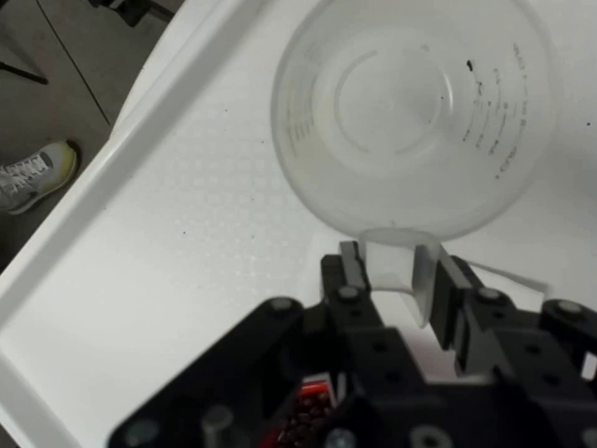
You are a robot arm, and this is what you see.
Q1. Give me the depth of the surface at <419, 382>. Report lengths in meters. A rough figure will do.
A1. 0.09

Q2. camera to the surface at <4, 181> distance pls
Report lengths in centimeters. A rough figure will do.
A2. 141

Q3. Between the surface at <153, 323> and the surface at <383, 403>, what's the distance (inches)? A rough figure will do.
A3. 12

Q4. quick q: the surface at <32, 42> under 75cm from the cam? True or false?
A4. false

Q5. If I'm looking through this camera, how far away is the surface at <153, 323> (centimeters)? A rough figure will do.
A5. 36

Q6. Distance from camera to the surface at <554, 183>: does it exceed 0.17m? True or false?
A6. true

